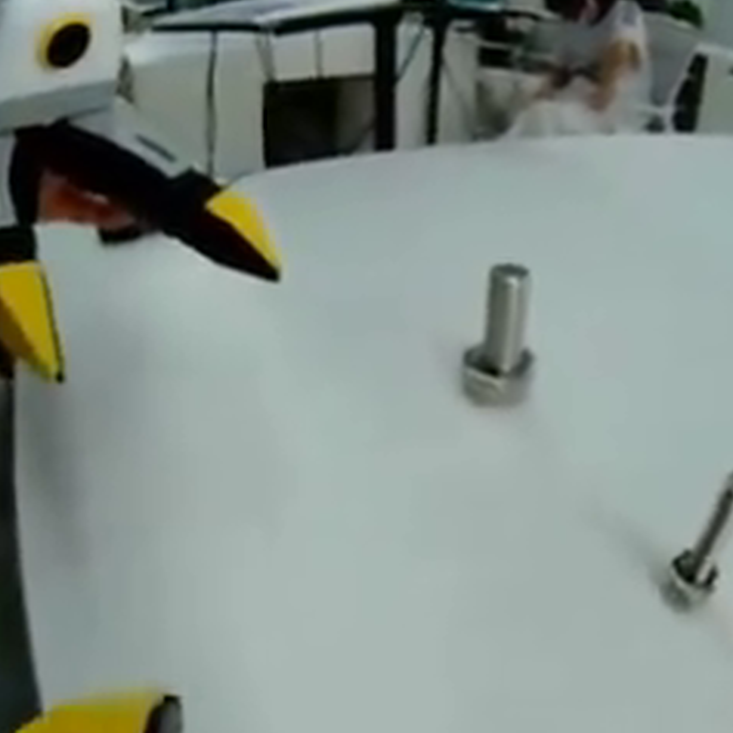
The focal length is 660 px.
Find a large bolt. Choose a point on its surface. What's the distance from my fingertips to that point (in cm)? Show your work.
Where the fingertips would meet: at (453, 722), depth: about 12.5 cm
Large bolt: at (496, 369), depth: about 31.5 cm
Ahead = object depth - fingertip depth = 31.5 - 12.5 = 19.0 cm
Right of the fingertips: about 2.6 cm
Down from the fingertips: about -8.7 cm
Straight-line distance = sqrt(ahead^2 + right^2 + down^2) = sqrt(19.0^2 + 2.6^2 + (-8.7)^2) = 21.1 cm
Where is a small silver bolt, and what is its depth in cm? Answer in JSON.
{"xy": [697, 570], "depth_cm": 22.0}
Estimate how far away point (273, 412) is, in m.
0.310
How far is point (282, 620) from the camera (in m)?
0.218
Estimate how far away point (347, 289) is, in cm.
41.4
